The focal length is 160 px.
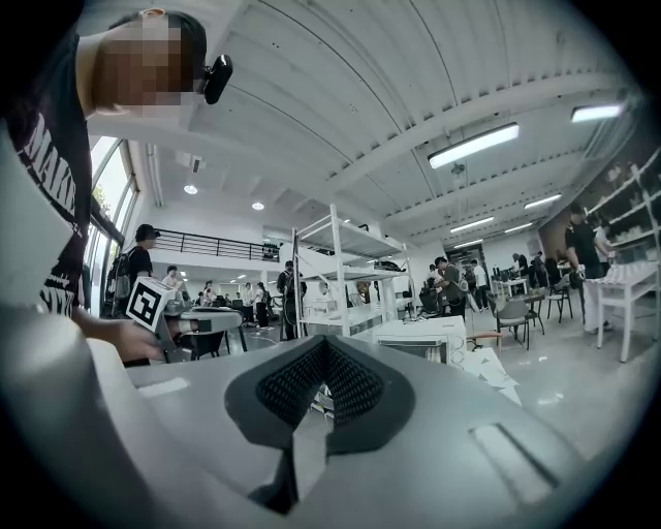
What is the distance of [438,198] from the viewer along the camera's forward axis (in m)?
2.799

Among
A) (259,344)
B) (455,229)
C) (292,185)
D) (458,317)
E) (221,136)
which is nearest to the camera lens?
(458,317)

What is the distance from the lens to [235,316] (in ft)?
0.749

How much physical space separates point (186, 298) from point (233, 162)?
6.593 feet

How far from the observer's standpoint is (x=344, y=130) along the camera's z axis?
1434mm

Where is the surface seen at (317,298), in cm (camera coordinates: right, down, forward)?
(-44.9, 139.9, 554.8)

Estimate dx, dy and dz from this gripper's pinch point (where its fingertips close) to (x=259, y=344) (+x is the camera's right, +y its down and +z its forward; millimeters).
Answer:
(-1497, 1770, 2826)

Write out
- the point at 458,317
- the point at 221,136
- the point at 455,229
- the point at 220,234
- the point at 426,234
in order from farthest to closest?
the point at 220,234
the point at 426,234
the point at 455,229
the point at 221,136
the point at 458,317

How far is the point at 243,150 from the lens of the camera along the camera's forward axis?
1.424 m

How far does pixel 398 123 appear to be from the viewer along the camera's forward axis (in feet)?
4.319

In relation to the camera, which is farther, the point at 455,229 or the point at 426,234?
the point at 426,234

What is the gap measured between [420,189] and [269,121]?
271.5 centimetres

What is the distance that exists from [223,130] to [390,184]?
251.0 centimetres

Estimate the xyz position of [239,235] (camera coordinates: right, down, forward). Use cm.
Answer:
(-407.8, -110.5, 637.7)

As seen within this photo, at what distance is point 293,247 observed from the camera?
1657 millimetres

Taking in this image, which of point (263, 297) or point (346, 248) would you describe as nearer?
point (346, 248)

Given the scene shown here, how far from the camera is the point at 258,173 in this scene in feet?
5.720

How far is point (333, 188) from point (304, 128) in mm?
961

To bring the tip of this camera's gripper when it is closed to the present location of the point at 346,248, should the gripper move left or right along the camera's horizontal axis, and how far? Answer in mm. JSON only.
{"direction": "right", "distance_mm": 240}

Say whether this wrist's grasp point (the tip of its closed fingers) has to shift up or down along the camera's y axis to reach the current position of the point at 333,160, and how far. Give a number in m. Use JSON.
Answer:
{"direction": "up", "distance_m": 1.381}

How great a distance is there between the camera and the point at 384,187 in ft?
8.267

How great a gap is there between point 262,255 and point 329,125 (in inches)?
265.80

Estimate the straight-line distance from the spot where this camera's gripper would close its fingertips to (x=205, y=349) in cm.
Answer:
26.2

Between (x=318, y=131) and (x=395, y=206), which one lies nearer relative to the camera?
(x=318, y=131)

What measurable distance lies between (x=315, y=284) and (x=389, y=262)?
3.765m

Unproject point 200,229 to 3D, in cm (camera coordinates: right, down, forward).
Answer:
(-524.0, -120.9, 521.0)

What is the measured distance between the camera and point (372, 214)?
10.386ft
